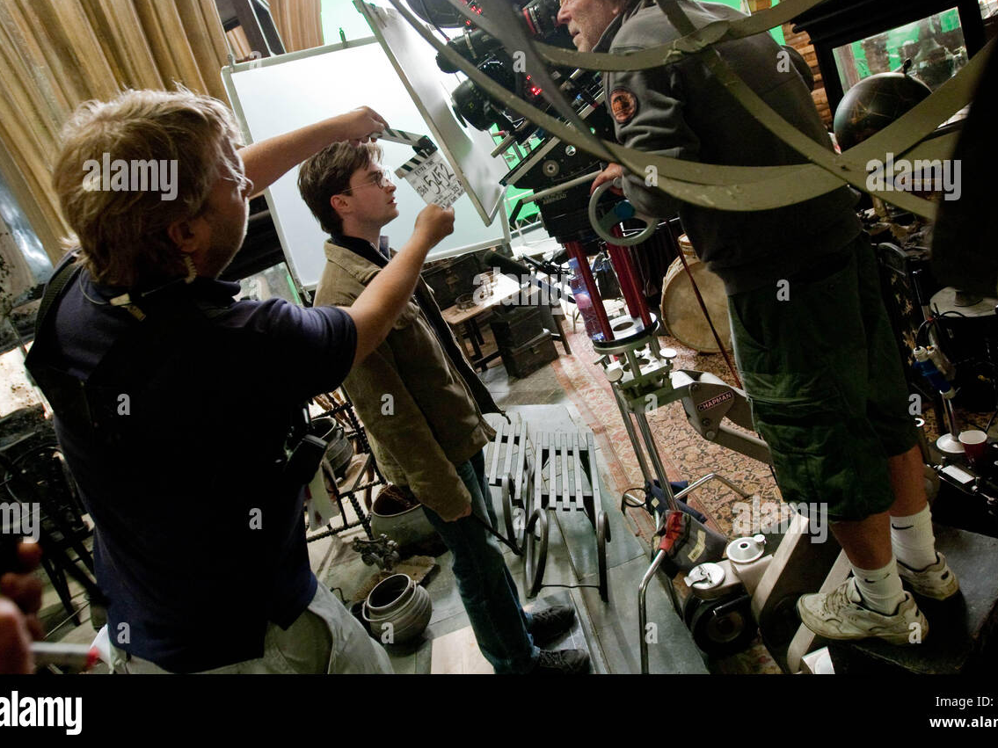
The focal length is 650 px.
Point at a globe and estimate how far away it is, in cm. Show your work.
Position in the image: (875, 105)
Endpoints: (834, 133), (917, 79)
Span in the image = √((917 − 834)² + (133 − 79)²) = 99 px
Physical span ≈ 36.4 cm
Distance = focal length × physical span ÷ span in the image = 650 × 36.4 ÷ 99 = 239.0 cm
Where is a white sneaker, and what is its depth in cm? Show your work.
Position in the image: (862, 618)
Endpoints: (798, 607), (928, 628)
Span in the image = √((928 − 798)² + (628 − 607)²) = 132 px
Physical span ≈ 26.9 cm
Distance = focal length × physical span ÷ span in the image = 650 × 26.9 ÷ 132 = 132.5 cm
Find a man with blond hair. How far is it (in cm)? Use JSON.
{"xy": [775, 291], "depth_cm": 121.1}
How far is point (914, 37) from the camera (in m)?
2.991
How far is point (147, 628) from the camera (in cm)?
104.2
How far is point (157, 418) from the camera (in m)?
0.961
